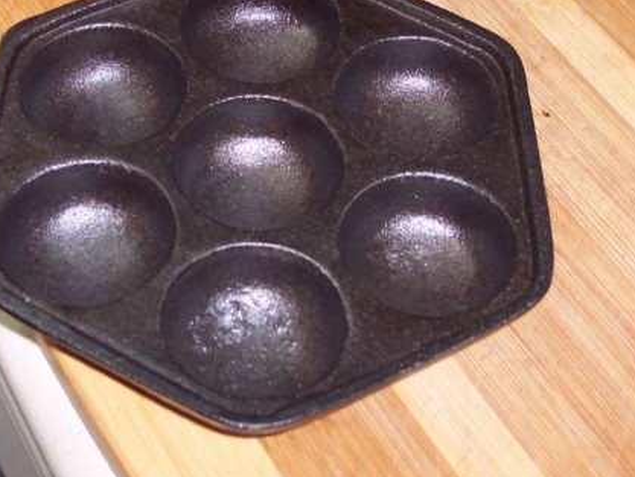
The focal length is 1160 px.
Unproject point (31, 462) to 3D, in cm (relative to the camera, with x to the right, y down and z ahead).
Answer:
(-18, 14, 72)

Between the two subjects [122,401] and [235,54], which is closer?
[122,401]

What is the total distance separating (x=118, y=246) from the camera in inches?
22.4

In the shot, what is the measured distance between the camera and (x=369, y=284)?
1.78ft

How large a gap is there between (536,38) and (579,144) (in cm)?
7

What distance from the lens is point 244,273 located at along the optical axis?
1.80 feet

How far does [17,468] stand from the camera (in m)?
0.83

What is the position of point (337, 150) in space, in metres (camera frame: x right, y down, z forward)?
(0.01, -0.04, 0.57)

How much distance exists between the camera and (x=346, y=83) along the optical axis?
0.60 m

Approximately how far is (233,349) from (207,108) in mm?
120

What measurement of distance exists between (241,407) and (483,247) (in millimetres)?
161

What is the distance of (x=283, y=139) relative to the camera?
23.4 inches

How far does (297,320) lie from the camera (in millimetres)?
551

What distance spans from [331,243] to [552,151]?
140mm

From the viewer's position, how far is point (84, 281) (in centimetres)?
56

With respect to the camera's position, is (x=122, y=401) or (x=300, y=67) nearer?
(x=122, y=401)

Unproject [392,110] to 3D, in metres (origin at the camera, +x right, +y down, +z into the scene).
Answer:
(0.04, -0.07, 0.62)

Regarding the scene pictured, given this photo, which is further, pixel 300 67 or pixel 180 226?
pixel 300 67

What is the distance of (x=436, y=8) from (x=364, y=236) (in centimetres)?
13

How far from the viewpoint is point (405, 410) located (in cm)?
52

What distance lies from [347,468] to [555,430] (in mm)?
94
